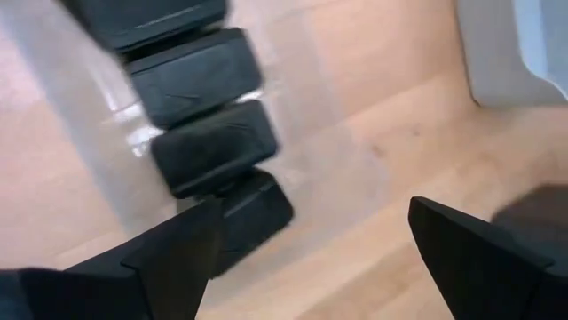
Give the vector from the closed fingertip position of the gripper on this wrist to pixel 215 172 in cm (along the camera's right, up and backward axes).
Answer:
(-4.3, 1.5, -2.3)

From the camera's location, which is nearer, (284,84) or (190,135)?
(190,135)

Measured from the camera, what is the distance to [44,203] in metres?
0.18

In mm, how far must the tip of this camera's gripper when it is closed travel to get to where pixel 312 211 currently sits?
141

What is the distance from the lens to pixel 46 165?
18.1 cm

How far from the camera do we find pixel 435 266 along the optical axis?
0.293 feet

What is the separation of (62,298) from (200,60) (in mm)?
106

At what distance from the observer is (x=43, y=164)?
181 millimetres

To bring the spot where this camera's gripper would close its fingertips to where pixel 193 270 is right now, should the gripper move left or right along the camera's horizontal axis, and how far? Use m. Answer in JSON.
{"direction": "left", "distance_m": 0.038}

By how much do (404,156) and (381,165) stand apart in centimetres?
2.8

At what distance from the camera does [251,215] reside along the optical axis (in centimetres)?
14.0

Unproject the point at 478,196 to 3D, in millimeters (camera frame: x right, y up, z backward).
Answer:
(213, -37, -315)

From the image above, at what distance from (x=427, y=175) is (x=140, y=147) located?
0.26 meters

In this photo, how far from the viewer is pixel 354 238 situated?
265 mm

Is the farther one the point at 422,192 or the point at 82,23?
the point at 422,192

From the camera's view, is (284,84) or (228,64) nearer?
(228,64)

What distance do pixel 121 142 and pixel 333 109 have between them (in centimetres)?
16.4

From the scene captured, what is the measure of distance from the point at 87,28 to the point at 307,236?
203 mm

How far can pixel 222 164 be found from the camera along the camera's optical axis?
0.13 metres

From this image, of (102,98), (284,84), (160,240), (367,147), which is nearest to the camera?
(160,240)

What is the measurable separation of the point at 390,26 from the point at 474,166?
176 mm

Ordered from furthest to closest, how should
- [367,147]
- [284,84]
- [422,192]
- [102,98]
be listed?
[422,192] → [367,147] → [284,84] → [102,98]

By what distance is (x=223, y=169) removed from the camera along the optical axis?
0.436 ft

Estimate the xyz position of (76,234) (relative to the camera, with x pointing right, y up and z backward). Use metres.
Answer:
(-0.140, -0.047, -0.190)

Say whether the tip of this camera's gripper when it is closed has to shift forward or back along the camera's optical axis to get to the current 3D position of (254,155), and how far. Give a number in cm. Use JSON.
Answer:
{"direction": "forward", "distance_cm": 2.7}

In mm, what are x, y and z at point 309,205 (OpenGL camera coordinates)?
(20, -37, -246)

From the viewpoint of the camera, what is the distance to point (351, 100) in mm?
252
